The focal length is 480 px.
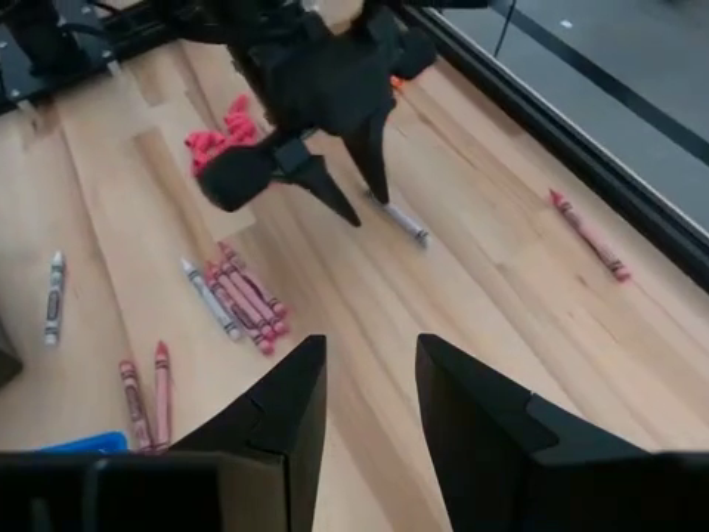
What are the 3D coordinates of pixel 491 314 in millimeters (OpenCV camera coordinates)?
(100, 35, 358)

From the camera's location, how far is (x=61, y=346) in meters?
0.370

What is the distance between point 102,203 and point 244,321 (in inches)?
8.09

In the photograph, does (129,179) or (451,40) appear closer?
(129,179)

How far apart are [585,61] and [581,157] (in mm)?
1607

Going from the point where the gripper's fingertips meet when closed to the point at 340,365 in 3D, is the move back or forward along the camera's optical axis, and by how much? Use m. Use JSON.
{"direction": "forward", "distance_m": 0.236}

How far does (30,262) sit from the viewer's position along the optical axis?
0.417 m

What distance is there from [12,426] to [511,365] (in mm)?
366

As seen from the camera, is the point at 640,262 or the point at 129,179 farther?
the point at 129,179

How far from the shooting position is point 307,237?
0.407m

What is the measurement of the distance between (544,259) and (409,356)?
132 mm

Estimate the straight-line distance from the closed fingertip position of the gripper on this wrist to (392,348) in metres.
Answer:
0.245

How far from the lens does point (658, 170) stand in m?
1.465

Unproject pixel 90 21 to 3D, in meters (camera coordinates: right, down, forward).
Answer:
(-0.316, -0.293, 0.556)

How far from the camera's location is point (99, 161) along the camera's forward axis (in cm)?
47.5

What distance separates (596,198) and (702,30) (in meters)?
1.876

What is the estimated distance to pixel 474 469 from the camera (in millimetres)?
75

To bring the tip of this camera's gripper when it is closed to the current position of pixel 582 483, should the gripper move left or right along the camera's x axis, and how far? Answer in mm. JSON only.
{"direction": "right", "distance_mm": 19}

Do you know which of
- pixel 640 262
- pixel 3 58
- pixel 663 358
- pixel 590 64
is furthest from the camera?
pixel 590 64

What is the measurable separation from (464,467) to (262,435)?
0.037m

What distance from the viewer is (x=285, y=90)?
11.54 inches

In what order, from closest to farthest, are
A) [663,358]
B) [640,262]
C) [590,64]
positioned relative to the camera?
1. [663,358]
2. [640,262]
3. [590,64]

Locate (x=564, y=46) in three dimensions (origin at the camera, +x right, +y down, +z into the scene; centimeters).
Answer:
(76.4, -80.0, 178.6)

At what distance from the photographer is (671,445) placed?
304 millimetres

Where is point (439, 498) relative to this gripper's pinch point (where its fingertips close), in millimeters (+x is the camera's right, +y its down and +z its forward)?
(47, 124, 188)

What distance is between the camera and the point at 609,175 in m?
0.393
